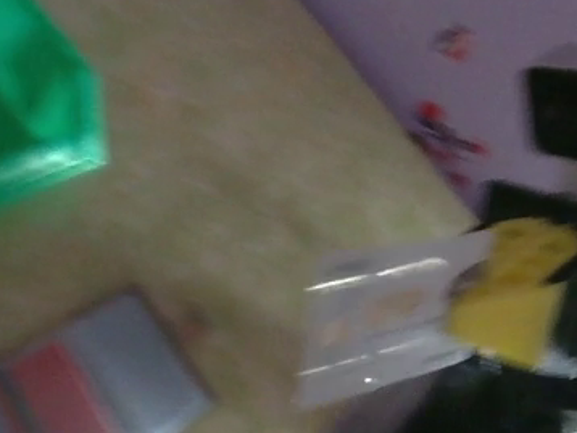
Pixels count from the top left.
[request] What's the camera's distance to point (398, 73)?
[reply] approx. 799 mm
[request] How far off is point (226, 34) from whoever took this picture?
[reply] approx. 669 mm
[request] Say which is more distant from the camera: point (379, 116) or point (31, 221).
[reply] point (379, 116)
[request] If you stretched a string from point (456, 2) straight to point (226, 34), how long would it be?
[reply] approx. 264 mm
